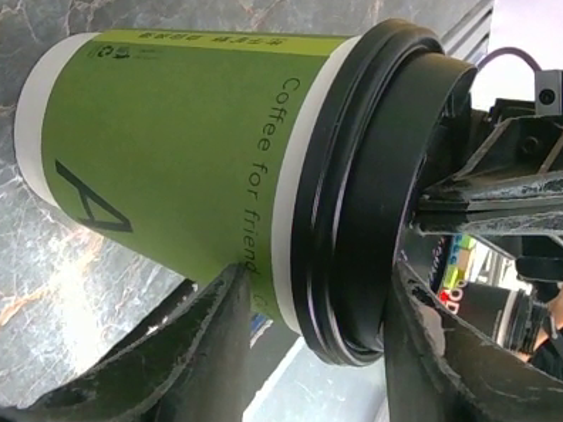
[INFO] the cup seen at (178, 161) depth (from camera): 14.4 centimeters
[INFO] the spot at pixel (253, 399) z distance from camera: 38.3 centimeters
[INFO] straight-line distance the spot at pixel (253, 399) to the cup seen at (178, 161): 27.2 centimeters
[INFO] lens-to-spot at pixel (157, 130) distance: 14.8 centimeters
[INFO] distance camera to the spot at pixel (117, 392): 7.6 centimeters
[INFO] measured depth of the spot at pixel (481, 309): 82.8 centimeters
